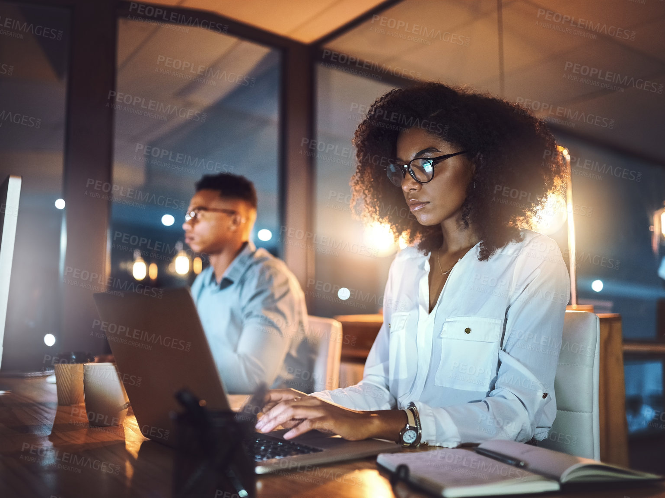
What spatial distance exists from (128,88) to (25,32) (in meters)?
0.64

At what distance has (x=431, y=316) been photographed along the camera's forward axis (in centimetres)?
164

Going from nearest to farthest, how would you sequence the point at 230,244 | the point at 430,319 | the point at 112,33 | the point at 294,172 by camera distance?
1. the point at 430,319
2. the point at 230,244
3. the point at 112,33
4. the point at 294,172

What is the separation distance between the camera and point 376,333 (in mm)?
3245

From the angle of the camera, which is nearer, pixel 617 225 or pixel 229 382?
pixel 229 382

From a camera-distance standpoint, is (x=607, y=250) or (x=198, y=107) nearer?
(x=607, y=250)

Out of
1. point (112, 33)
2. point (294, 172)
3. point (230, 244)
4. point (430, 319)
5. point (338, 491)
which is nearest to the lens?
point (338, 491)

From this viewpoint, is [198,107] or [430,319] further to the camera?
[198,107]

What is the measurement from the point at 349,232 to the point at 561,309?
9.76 ft

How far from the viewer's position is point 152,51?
3.78m

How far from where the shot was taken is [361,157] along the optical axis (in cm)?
221

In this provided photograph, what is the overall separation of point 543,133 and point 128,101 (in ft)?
8.89

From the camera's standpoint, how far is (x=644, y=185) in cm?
321

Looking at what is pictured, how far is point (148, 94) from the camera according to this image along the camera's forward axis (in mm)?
3738

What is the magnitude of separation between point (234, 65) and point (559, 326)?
3.43 metres

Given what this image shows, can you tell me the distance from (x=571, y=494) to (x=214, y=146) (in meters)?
3.62

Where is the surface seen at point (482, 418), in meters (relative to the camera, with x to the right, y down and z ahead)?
(0.32, 0.36, 1.21)

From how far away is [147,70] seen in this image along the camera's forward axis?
375 centimetres

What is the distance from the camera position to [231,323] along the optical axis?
8.82 ft

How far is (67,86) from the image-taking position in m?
3.39

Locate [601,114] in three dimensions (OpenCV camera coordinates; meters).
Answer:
(1.53, -0.77, 3.22)

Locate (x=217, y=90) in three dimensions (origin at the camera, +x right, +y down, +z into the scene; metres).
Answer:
(-0.84, -1.16, 4.12)

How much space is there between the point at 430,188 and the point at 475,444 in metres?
0.76
